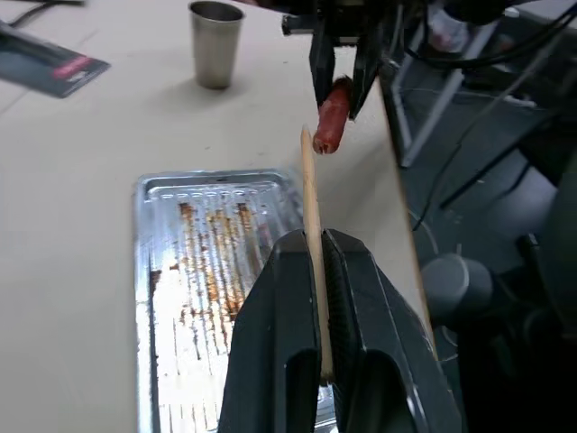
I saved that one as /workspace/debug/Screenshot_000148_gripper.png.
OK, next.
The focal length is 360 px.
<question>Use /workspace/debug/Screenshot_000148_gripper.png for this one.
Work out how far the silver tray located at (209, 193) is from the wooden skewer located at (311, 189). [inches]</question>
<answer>Around 8.4 inches.</answer>
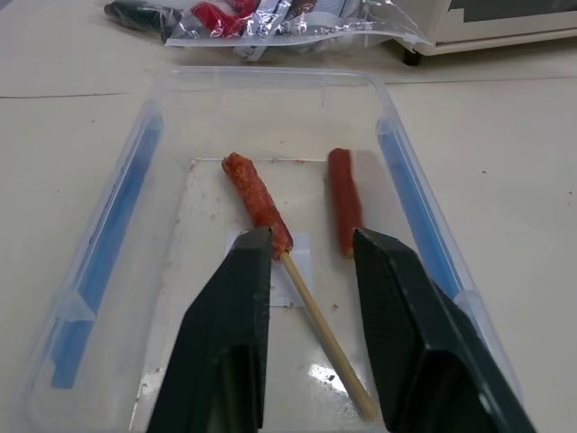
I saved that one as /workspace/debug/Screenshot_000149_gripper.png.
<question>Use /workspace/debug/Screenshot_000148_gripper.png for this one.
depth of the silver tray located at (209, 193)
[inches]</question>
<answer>Around 12.2 inches.</answer>
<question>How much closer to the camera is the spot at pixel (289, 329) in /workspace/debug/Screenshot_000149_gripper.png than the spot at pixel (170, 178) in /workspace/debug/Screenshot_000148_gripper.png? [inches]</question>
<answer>5.7 inches.</answer>
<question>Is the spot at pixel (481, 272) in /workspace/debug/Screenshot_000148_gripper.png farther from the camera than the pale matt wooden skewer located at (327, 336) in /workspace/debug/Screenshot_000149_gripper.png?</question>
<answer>Yep.</answer>
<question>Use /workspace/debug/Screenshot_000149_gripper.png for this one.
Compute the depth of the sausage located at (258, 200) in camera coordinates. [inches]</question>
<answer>Around 8.4 inches.</answer>
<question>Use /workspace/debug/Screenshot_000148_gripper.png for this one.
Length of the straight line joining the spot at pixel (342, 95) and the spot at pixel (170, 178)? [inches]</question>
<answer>Around 6.8 inches.</answer>
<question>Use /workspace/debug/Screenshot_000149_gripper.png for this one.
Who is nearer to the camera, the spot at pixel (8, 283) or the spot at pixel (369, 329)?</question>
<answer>The spot at pixel (369, 329).</answer>
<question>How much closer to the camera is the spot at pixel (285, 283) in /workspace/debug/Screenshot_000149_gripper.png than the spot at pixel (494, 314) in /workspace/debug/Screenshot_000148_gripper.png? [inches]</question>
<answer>8.9 inches.</answer>
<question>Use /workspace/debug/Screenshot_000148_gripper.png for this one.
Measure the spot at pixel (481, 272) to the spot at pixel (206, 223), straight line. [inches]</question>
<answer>Around 14.8 inches.</answer>
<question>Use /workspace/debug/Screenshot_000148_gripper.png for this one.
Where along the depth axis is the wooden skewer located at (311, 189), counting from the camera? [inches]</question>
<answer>Around 4.4 inches.</answer>
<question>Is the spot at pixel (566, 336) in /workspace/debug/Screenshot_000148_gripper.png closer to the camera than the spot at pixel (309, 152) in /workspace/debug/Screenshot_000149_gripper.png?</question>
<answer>Nope.</answer>
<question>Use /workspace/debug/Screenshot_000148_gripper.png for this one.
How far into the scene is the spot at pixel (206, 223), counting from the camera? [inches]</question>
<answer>Around 11.4 inches.</answer>
